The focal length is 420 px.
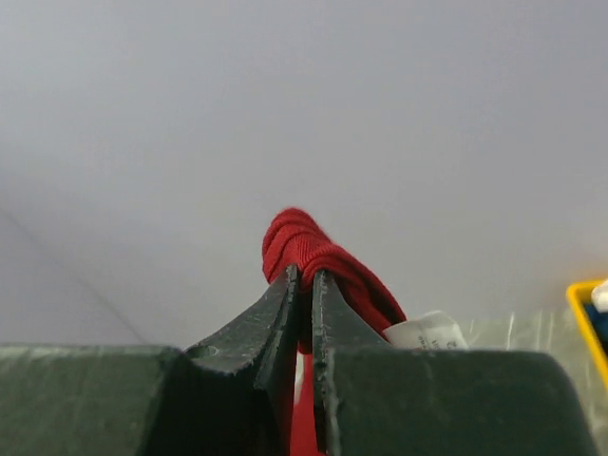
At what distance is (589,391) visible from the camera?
0.581 meters

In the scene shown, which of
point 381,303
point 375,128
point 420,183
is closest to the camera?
point 381,303

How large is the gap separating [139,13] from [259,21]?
0.146m

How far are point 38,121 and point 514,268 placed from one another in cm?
77.3

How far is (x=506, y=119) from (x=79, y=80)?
564 millimetres

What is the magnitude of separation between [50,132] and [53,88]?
0.270 ft

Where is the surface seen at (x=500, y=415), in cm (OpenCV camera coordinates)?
(1.4, 1.4, 3.0)

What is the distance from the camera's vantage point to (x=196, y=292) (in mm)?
852

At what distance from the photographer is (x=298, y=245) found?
151 mm

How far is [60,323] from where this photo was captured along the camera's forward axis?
33.56 inches

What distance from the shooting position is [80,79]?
57.1cm

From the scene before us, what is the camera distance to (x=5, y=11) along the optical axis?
52.8 cm

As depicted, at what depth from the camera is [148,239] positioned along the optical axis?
768mm

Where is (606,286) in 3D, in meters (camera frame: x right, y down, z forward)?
(0.460, 0.089, 0.607)

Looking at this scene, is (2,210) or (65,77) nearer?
(65,77)

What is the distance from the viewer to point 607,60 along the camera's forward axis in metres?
0.432

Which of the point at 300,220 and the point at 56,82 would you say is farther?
the point at 56,82

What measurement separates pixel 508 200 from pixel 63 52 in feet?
2.074

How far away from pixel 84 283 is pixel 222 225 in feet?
1.339

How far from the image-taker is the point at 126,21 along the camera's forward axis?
1.663 ft

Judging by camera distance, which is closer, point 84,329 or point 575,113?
point 575,113

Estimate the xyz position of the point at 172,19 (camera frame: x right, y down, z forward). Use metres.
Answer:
(-0.156, -0.248, 0.495)

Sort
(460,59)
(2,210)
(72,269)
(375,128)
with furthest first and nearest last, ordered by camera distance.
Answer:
(72,269), (2,210), (375,128), (460,59)
